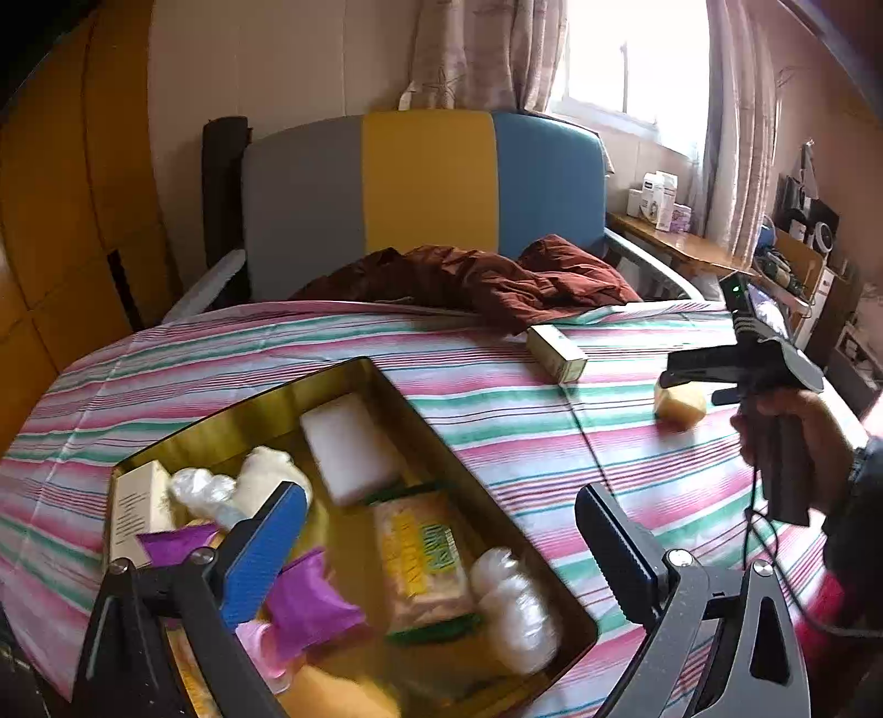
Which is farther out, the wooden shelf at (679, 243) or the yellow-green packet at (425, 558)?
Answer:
The wooden shelf
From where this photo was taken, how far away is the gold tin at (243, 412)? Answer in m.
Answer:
Approx. 0.257 meters
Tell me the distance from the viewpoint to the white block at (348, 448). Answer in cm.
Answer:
Approx. 25.7 centimeters
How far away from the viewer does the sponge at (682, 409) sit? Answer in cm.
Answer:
Approx. 29.0 centimeters
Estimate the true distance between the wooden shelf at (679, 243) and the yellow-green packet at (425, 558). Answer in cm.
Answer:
Approx. 126.6 centimeters
